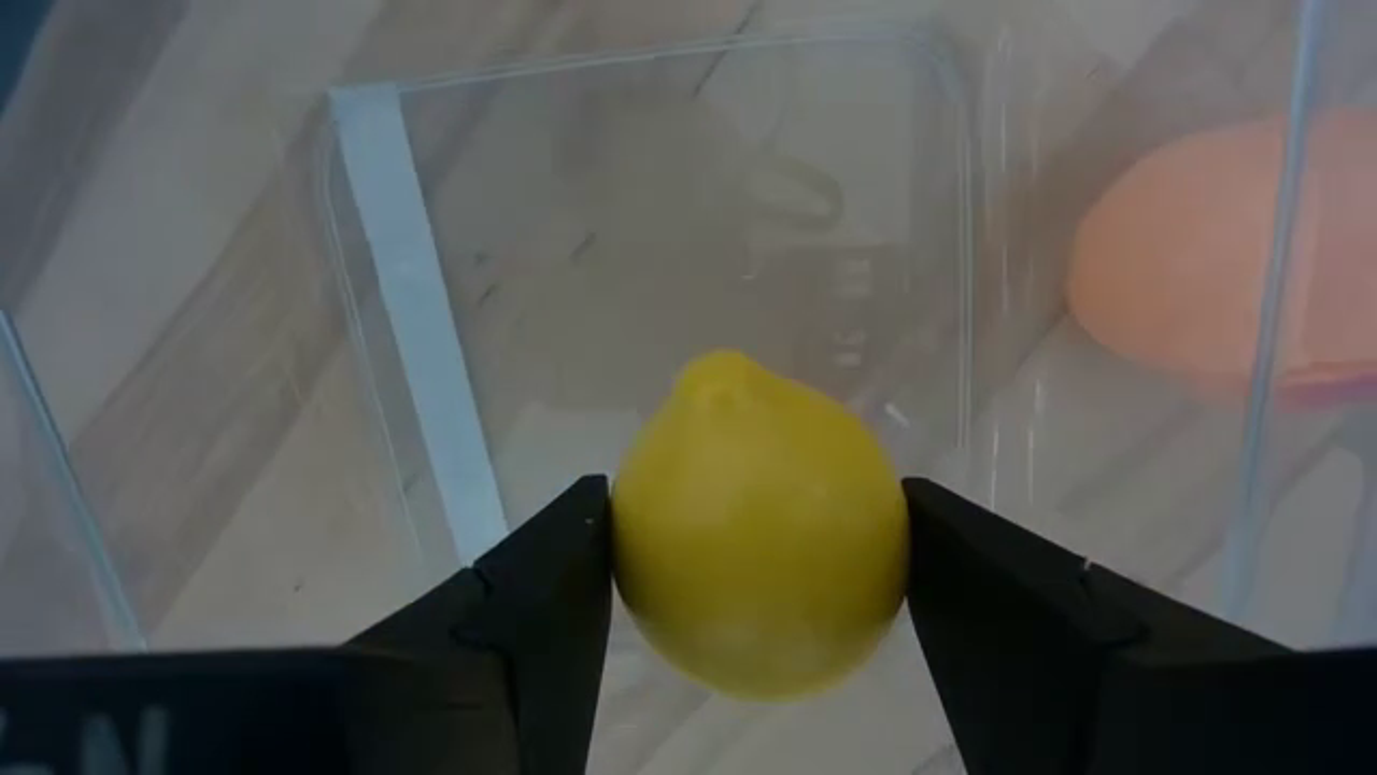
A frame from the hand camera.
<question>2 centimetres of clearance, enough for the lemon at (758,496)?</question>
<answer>Nope.</answer>
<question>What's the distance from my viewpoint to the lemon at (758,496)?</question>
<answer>About 0.084 metres.</answer>
